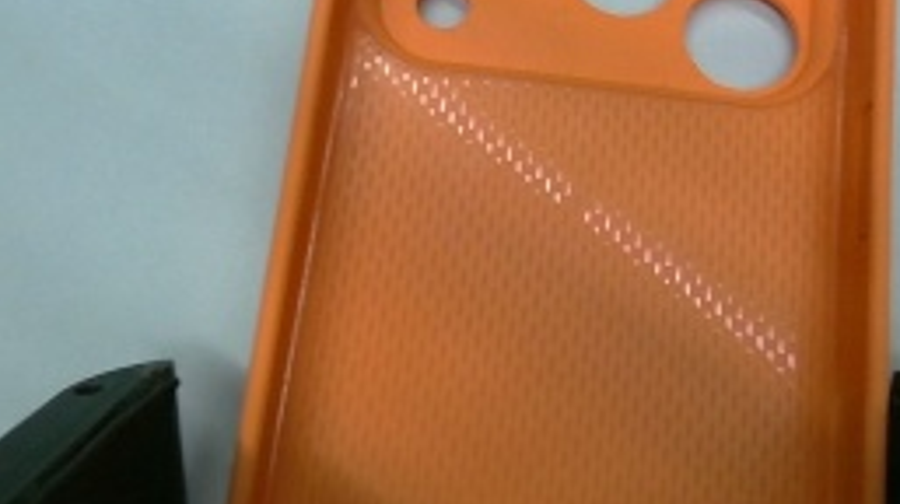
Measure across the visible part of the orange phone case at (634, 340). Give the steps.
Real size ≈ 7.5 cm
Endpoints: (257, 334), (887, 345)
Size in the image = sqrt((887 - 257)^2 + (345 - 334)^2) = 630 px
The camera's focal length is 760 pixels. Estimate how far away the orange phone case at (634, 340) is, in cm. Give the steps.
Depth = focal length * real size / size in the image = 760 * 7.5 / 630 = 9.0 cm
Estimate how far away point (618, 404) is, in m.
0.096
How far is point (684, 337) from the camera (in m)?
0.098
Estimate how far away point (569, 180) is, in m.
0.104
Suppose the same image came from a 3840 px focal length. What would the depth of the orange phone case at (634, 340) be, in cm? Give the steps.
Depth = focal length * real size / size in the image = 3840 * 7.5 / 630 = 45.7 cm
